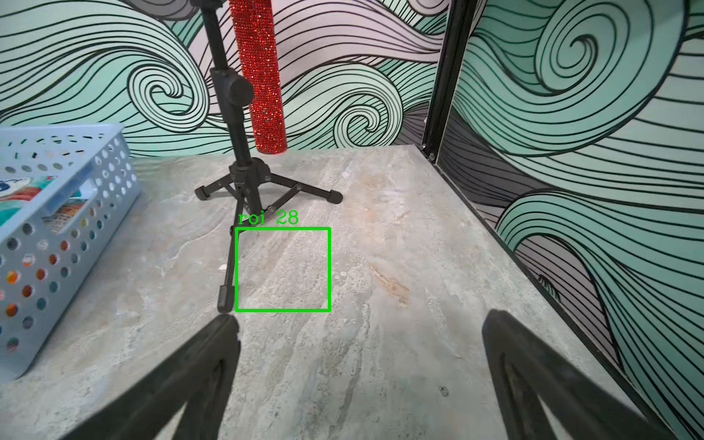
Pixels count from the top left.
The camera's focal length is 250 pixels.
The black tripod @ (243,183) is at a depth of 282 millimetres.
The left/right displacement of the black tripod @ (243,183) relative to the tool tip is 130 millimetres to the left.
